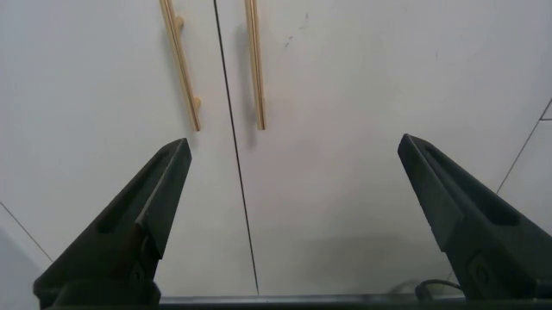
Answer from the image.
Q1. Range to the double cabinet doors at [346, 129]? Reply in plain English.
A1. 35.7 cm, roughly.

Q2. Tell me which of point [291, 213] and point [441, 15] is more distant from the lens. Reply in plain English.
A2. Point [291, 213] is the more distant one.

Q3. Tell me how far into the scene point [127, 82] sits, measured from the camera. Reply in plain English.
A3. About 30.9 cm.

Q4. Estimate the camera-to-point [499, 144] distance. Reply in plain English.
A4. Looks like 38.1 cm.

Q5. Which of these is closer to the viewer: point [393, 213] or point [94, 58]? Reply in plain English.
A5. Going with point [94, 58].

